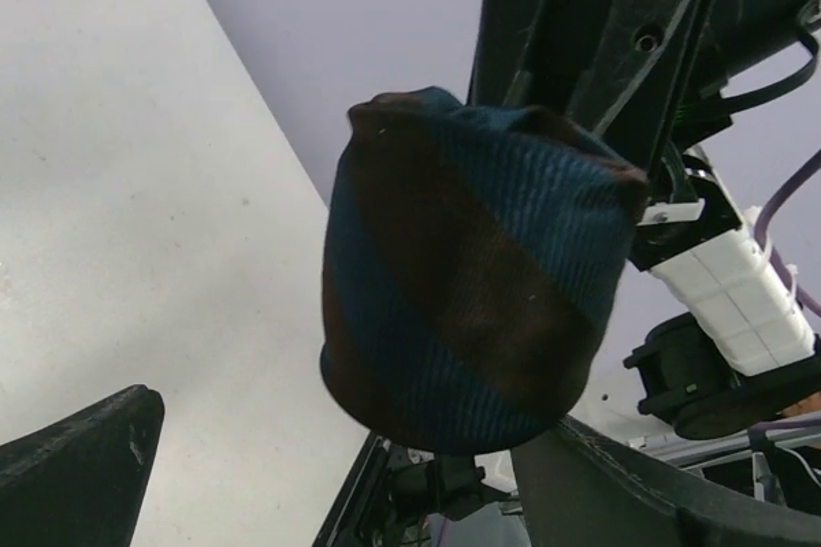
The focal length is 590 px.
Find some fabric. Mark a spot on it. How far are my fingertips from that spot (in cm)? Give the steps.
Where the fingertips would meet: pixel (330, 401), depth ≈ 14.9 cm
Fabric: pixel (489, 204), depth ≈ 9.3 cm
Forward = object depth − fingertip depth = 9.3 − 14.9 = -5.6 cm
Right of the fingertips ≈ 2.7 cm
Down from the fingertips ≈ -3.7 cm
Straight-line distance = √(forward² + right² + down²) = √((-5.6)² + 2.7² + (-3.7)²) = 7.2 cm
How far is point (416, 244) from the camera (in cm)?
9.9
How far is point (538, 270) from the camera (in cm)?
9.5
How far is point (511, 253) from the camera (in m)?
0.094
